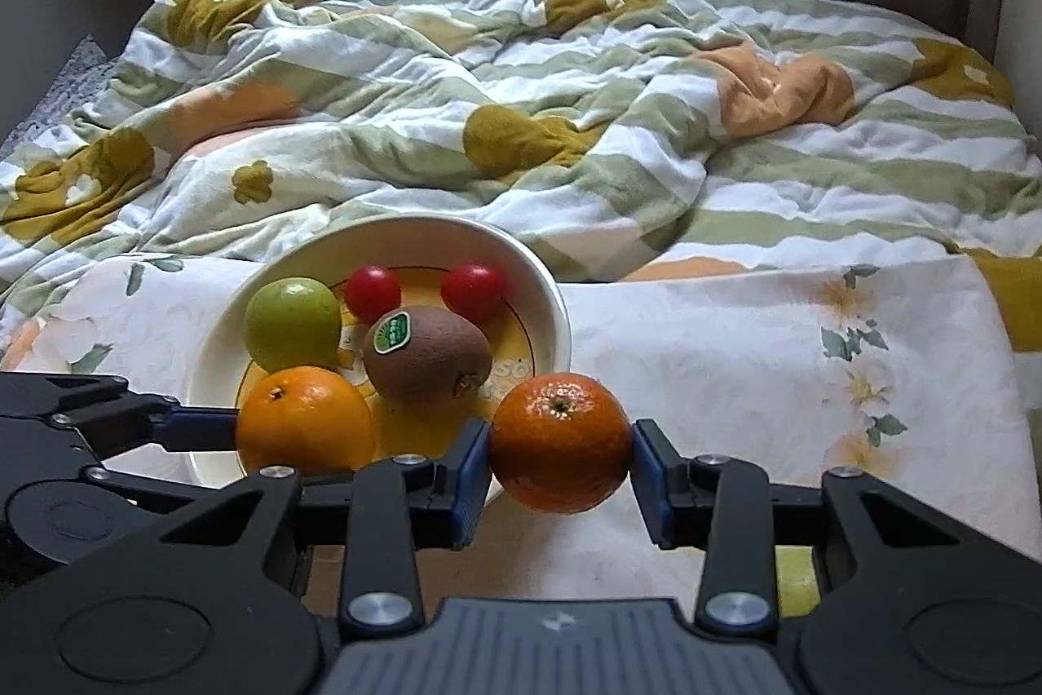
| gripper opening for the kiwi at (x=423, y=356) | 54 mm. |
